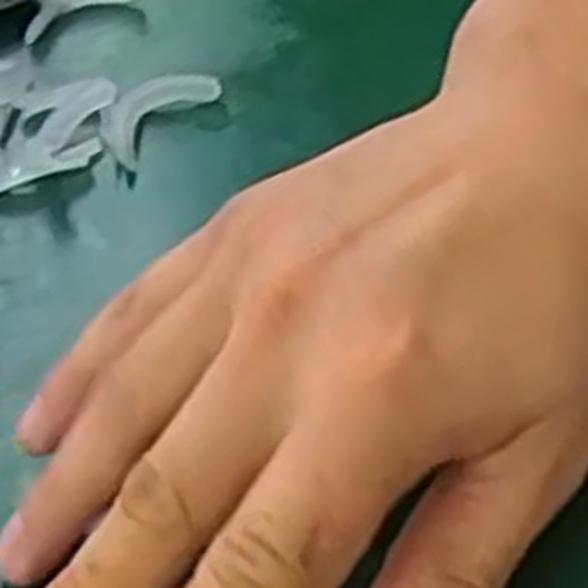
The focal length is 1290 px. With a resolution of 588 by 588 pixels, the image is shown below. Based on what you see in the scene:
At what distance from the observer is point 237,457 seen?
26.6cm

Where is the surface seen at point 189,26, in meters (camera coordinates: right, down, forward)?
(-0.037, -0.096, 0.458)

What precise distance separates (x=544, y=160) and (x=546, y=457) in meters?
0.063

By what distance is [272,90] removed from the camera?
0.424 m

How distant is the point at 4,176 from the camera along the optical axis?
1.310ft

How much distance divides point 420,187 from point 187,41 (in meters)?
0.194

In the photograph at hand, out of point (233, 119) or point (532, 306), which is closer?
point (532, 306)

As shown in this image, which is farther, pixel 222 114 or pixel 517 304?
pixel 222 114

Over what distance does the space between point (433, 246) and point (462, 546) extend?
2.40 inches

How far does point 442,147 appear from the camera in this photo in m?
0.289

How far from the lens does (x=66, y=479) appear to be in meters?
0.293

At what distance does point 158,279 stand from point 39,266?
0.272ft

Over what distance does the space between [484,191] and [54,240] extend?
15.8 centimetres

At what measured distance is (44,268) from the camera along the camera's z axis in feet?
1.237

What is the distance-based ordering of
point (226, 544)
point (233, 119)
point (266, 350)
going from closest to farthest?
point (226, 544), point (266, 350), point (233, 119)

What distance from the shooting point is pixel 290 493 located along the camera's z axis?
9.65 inches

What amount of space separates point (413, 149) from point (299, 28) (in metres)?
0.167

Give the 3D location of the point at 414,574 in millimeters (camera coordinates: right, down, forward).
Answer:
(24, 56, 265)

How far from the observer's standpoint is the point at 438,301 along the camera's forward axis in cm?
26.0

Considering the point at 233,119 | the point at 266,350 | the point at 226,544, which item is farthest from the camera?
the point at 233,119

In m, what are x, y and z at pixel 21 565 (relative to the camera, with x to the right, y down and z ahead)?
(-0.062, 0.062, 0.295)

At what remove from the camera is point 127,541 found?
0.268m

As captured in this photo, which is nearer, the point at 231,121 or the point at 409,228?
the point at 409,228
